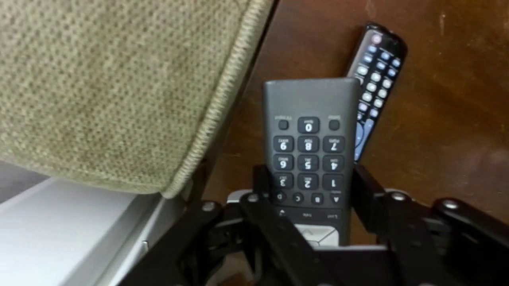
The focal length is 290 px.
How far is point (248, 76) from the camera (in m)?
0.27
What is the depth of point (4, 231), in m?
0.16
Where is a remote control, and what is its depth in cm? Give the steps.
Pixel: (310, 105)
Edges: (266, 162), (353, 162)
Span in the image = 353 - 266 = 87 px
Actual span: about 4.6 cm
Depth = focal length * actual span / span in the image = 290 * 4.6 / 87 = 15.3 cm
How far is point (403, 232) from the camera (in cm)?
9.5
